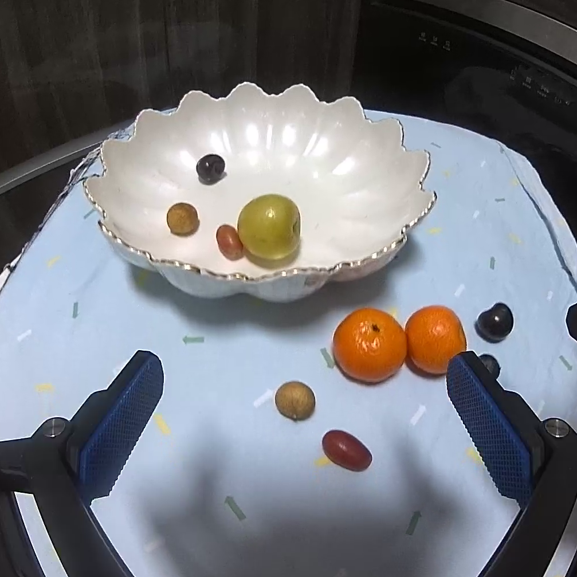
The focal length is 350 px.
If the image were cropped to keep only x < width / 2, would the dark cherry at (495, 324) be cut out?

Yes.

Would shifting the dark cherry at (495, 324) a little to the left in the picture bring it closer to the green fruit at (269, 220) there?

Yes.

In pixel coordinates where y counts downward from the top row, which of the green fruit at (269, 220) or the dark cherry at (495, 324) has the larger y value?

The dark cherry.

